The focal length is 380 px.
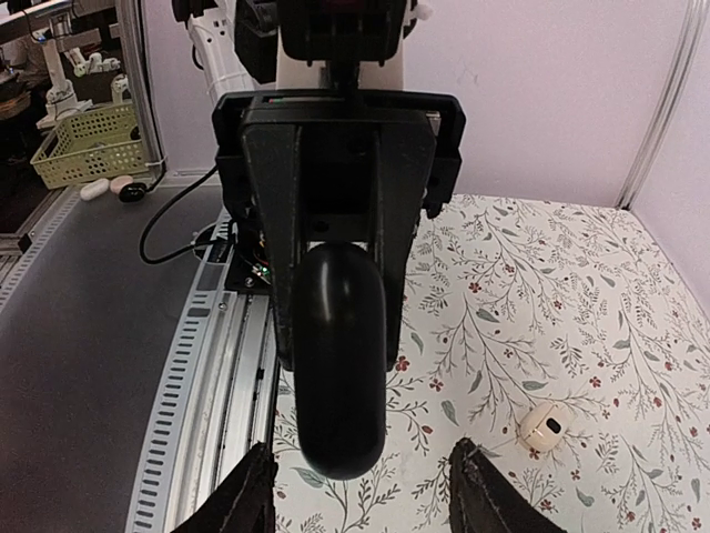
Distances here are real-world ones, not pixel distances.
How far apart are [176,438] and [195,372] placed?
7.9cm

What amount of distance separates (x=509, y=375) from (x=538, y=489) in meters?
0.137

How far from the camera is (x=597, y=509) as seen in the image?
0.275 m

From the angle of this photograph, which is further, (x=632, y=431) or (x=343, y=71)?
(x=632, y=431)

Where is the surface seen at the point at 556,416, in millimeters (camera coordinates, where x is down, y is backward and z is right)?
(159, -335, 208)

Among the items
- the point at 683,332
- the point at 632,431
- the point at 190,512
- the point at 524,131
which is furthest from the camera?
the point at 524,131

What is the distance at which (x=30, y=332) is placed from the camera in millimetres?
385

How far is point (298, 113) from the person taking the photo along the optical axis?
12.6 cm

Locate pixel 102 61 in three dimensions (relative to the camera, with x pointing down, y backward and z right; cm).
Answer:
(-58.6, -81.7, -73.7)

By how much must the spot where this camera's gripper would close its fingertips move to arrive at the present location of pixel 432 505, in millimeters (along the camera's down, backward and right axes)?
(169, -200, 68)

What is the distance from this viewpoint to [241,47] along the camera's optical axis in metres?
0.235

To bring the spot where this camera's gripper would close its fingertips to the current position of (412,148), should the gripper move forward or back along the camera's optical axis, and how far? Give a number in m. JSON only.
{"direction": "forward", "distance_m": 0.028}

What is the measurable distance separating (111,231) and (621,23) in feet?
3.216

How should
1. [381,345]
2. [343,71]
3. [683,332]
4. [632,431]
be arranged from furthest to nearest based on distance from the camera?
1. [683,332]
2. [632,431]
3. [343,71]
4. [381,345]

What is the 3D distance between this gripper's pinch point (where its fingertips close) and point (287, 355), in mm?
35

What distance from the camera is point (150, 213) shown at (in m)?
0.581

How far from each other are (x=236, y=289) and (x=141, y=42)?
45.4 centimetres

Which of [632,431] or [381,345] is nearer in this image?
[381,345]

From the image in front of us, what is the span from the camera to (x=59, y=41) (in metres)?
0.503

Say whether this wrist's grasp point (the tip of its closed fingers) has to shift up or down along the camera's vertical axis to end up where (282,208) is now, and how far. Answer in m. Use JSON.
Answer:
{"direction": "up", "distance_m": 0.069}

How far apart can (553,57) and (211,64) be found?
1.839 feet

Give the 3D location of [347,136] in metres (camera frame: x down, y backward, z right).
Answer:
(-0.045, -0.129, -0.003)

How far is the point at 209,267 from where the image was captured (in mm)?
500

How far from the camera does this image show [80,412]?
1.060 feet

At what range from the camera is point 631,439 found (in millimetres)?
328

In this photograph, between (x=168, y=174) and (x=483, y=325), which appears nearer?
(x=483, y=325)

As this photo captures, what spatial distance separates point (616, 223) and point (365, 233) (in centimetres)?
71.0
